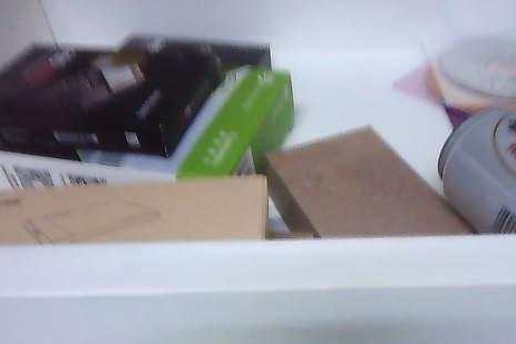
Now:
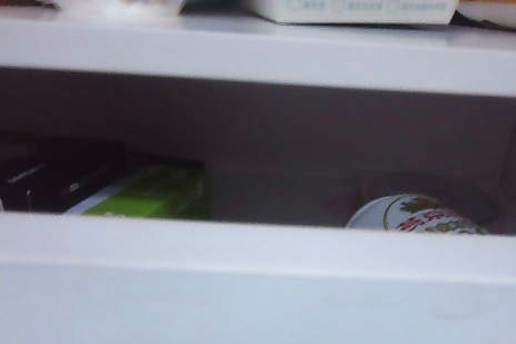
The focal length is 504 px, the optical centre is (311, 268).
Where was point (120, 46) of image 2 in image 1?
out of view
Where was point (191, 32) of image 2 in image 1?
out of view
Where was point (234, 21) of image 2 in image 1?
out of view
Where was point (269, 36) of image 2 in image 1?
out of view
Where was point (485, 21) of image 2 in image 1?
out of view
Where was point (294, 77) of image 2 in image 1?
out of view
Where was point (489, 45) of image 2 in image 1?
out of view
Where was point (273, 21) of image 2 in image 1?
out of view
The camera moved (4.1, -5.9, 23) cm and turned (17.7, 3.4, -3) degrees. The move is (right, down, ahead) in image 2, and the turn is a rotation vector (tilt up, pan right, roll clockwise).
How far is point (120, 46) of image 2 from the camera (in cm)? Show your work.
Same point in image 1: out of view, so can't triangulate
Estimated depth ≈ 20.8 cm
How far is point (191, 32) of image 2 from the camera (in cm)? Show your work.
Same point in image 1: out of view, so can't triangulate
Estimated depth ≈ 20.8 cm
